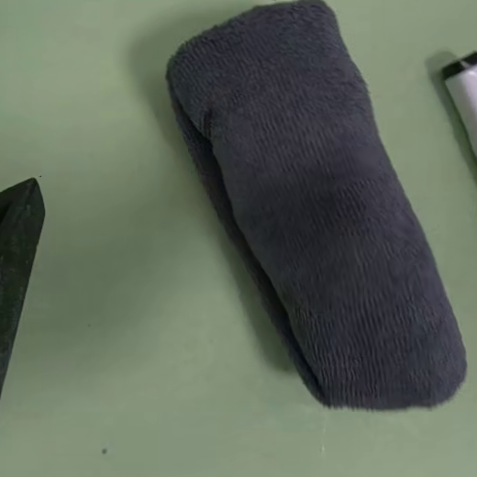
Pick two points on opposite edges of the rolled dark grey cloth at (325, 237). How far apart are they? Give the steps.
Real size ≈ 12.1 cm
Edge pixels: (237, 16), (394, 409)
Size in pixels = √((394 - 237)² + (409 - 16)²) = 423 px
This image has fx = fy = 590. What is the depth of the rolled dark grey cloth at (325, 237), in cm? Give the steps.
Depth = focal length × real size / size in pixels = 590 × 12.1 / 423 = 16.9 cm
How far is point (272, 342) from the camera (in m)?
0.209
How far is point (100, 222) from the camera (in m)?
0.202
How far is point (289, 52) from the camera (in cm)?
16.5
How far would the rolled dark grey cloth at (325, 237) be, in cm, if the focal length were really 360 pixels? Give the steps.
Depth = focal length × real size / size in pixels = 360 × 12.1 / 423 = 10.3 cm
